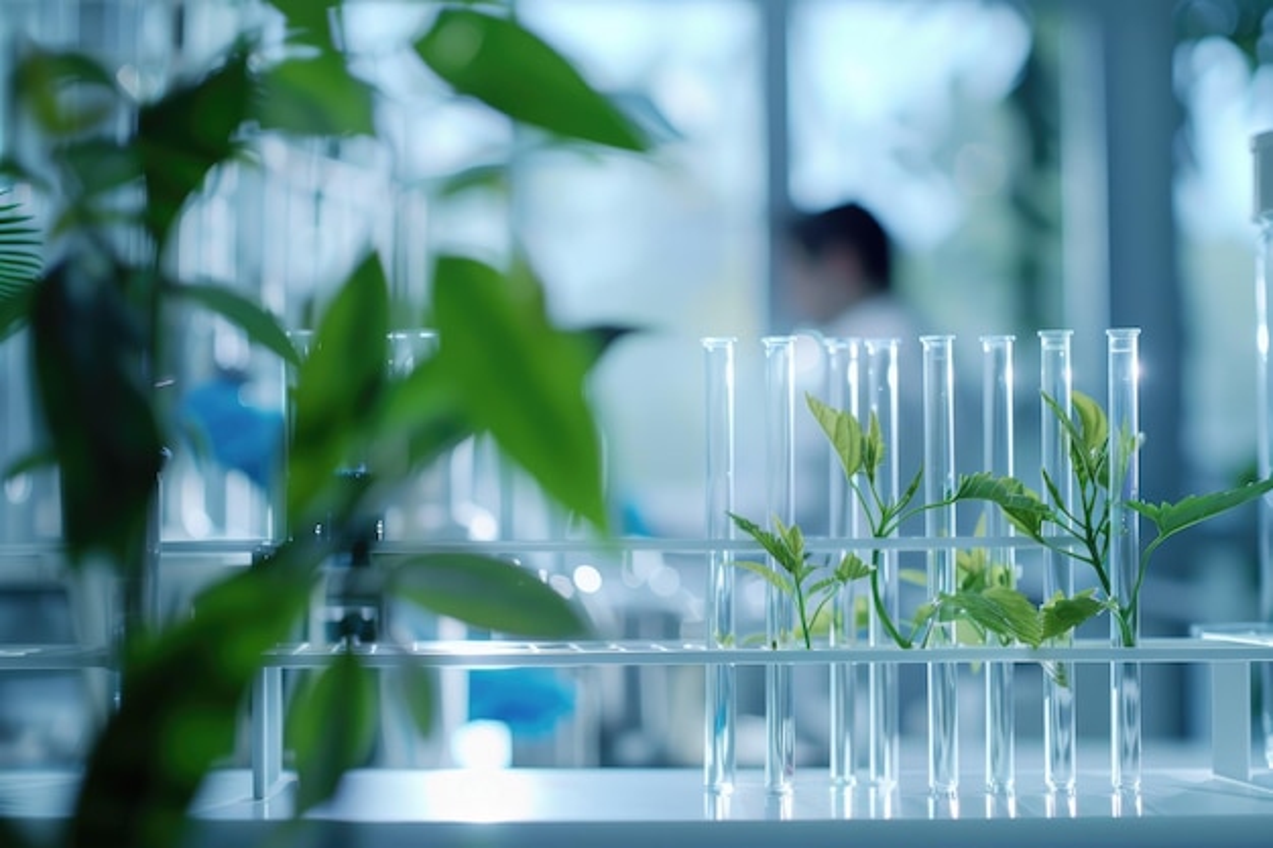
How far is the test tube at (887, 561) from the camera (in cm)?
117.6
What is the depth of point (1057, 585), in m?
1.17
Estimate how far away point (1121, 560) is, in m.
1.16
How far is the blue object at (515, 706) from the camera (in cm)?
174.4
